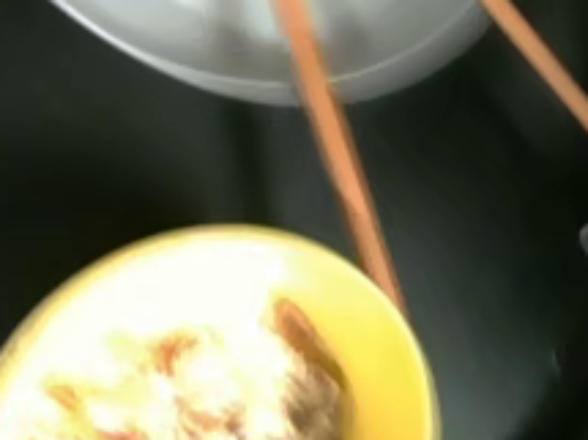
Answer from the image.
**How far does the spot at pixel (34,424) lie from the point of view of this shot (cm)?**
Close to 26 centimetres.

**What's the z-distance of the spot at pixel (217,274) from the camera (cm)?**
Roughly 26 centimetres.

**At what distance from the camera does the spot at pixel (135,367) appear (cm)?**
Its depth is about 26 centimetres.

**The spot at pixel (258,203) and the spot at pixel (283,288): distance (cm)?**
They're about 3 centimetres apart.

**What's the distance between the spot at pixel (31,378) and the spot at pixel (135,367) (cm)?**
About 3 centimetres, straight-line.

**Please tell me the depth of the spot at pixel (198,416) as seen from the camera. [cm]**
It's roughly 26 centimetres from the lens.

